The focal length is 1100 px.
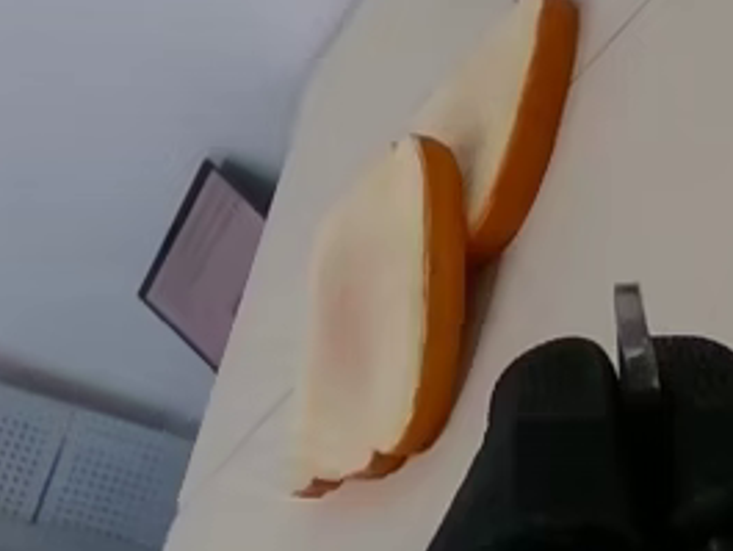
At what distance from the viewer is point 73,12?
0.93 m

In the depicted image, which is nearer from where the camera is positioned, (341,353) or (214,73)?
(341,353)

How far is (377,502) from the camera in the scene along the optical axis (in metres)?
0.34

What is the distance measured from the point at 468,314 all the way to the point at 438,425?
35mm

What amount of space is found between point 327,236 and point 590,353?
33.0cm

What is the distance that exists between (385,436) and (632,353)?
23.6 cm

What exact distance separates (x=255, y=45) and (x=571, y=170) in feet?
2.16

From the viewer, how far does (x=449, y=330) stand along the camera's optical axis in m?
0.30

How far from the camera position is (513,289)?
0.974 ft

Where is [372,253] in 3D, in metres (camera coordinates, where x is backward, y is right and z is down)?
(-0.354, 0.003, -0.007)

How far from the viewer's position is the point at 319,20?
867 millimetres

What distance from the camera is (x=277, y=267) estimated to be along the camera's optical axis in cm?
69.9

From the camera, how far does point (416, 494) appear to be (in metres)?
0.31

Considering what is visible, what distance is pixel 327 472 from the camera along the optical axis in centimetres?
36.8

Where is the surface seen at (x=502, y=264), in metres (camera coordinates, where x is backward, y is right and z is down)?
(-0.311, 0.039, -0.003)

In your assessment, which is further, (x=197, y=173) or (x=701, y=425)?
(x=197, y=173)

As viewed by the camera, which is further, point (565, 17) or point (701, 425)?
point (565, 17)

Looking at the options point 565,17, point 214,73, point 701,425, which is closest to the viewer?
point 701,425

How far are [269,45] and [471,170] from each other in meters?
0.61

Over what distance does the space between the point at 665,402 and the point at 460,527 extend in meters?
0.02

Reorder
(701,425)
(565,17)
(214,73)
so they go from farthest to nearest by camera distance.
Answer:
1. (214,73)
2. (565,17)
3. (701,425)

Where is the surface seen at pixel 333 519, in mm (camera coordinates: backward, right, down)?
(-383, -11, 85)

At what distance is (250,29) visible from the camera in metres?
0.90
